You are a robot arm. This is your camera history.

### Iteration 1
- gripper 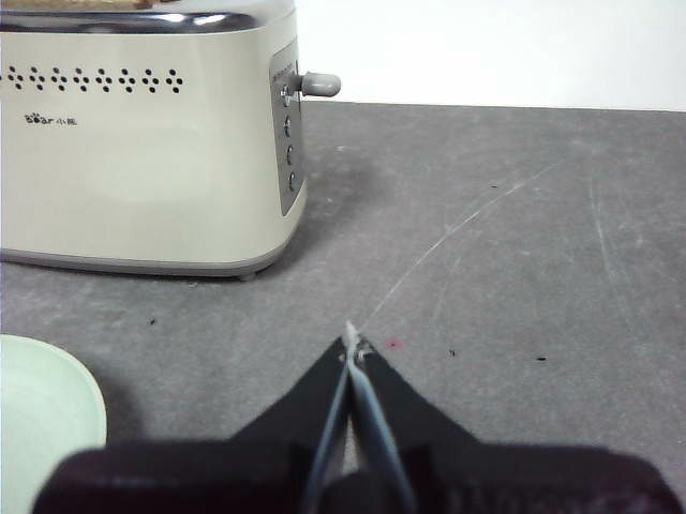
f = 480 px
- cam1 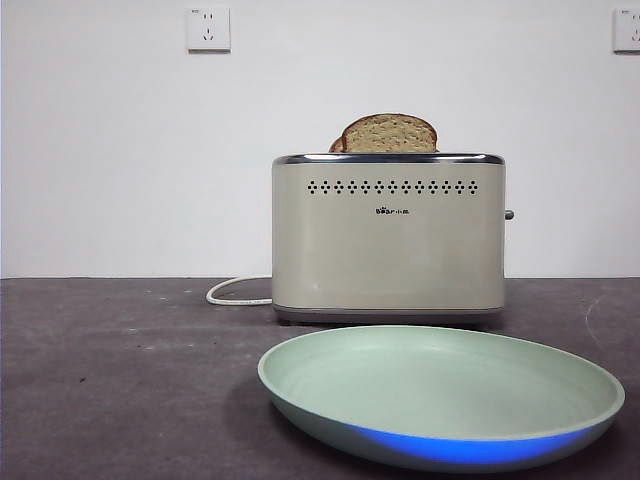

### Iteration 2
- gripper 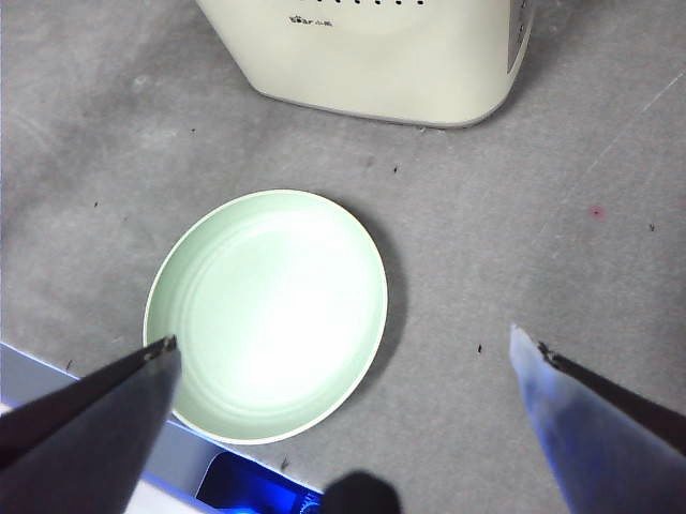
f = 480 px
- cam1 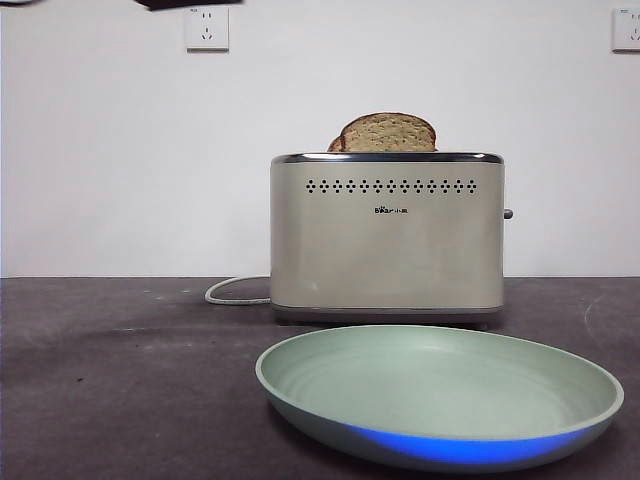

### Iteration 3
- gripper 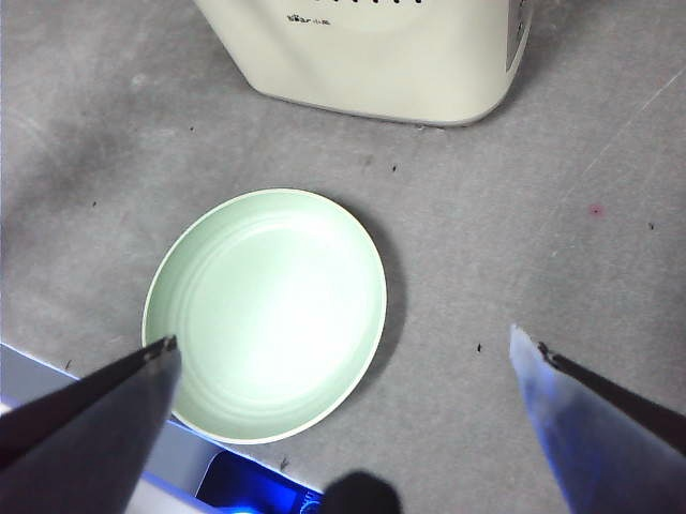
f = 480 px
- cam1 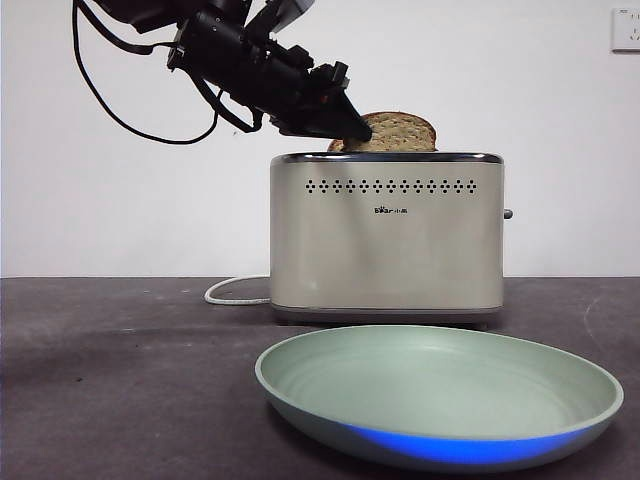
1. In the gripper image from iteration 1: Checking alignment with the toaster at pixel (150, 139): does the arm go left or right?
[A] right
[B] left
[B] left
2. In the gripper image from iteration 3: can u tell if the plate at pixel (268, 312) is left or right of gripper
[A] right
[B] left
[B] left
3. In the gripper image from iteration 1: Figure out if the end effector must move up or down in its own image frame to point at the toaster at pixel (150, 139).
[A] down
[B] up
[B] up
